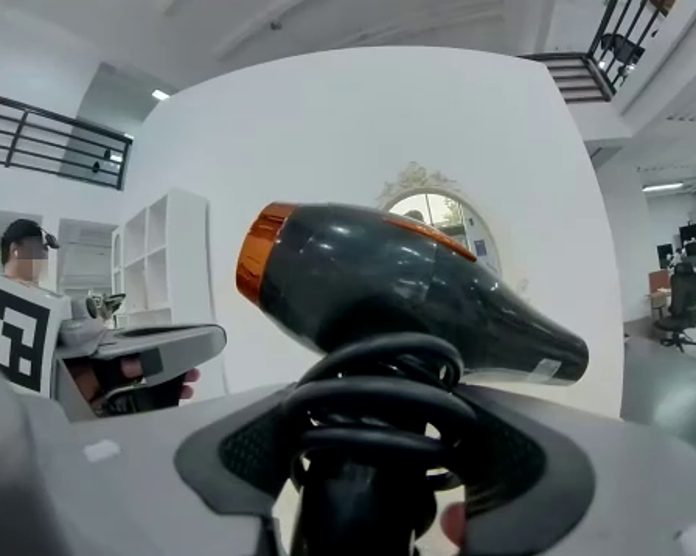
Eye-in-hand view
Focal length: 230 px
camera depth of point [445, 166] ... 71.2 centimetres
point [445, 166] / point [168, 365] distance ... 85.5 centimetres
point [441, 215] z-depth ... 74.0 centimetres
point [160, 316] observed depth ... 120.2 centimetres
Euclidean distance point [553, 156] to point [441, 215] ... 47.2 centimetres
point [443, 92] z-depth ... 72.1 centimetres
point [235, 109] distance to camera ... 127.1 centimetres
